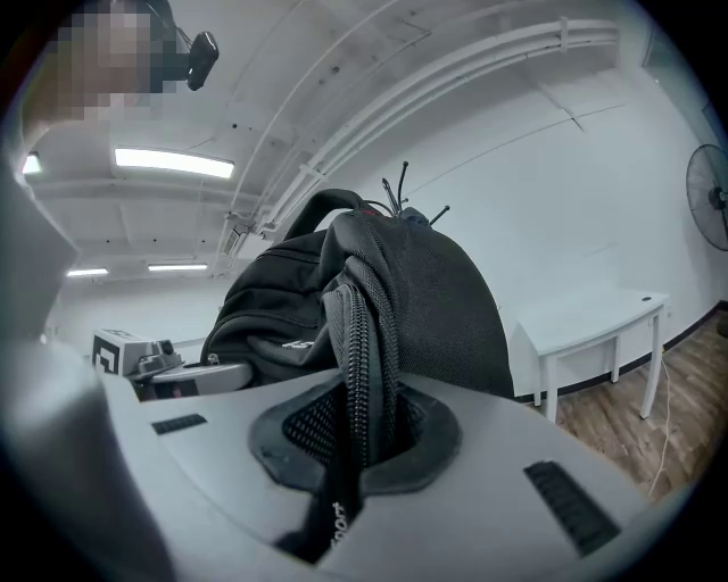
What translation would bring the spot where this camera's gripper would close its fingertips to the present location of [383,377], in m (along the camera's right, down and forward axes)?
(0.017, -0.007, -0.024)

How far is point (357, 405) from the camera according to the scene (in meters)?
0.073

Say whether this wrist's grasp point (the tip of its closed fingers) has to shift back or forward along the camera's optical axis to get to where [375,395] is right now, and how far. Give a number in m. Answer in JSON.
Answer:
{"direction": "back", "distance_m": 0.031}

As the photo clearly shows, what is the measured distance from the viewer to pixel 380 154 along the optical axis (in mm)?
1695

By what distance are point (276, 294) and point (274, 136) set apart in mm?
2681

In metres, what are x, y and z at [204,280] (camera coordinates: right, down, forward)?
(-3.998, -0.190, 3.366)

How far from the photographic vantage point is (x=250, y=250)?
2.936 m

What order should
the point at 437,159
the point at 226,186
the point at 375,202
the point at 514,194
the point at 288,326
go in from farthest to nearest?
the point at 226,186
the point at 437,159
the point at 514,194
the point at 375,202
the point at 288,326

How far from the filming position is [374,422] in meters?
0.070

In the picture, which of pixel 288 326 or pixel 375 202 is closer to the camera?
pixel 288 326

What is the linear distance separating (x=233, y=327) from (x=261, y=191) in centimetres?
328.9

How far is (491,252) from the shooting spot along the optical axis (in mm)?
1172

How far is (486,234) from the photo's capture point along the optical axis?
1.184 metres

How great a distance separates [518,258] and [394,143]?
171.0 centimetres

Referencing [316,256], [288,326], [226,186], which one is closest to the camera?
[288,326]

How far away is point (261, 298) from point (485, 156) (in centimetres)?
186.4

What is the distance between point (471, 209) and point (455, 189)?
24.0 centimetres

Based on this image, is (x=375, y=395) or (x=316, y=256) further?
(x=316, y=256)

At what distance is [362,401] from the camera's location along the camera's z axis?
0.241 ft

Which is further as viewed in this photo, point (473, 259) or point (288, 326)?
point (473, 259)

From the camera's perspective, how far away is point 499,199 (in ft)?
3.548

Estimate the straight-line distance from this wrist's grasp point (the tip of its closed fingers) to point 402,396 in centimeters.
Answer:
4.1

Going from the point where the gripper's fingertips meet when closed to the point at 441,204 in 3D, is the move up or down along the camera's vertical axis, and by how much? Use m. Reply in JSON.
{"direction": "up", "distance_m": 0.802}

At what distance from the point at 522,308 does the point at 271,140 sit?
3.335 m

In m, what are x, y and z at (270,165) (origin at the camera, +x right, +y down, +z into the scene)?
(-1.416, -1.838, 2.065)

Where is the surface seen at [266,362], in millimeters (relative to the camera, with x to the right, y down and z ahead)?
(-96, 73, 148)

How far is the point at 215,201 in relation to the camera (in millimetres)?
2122
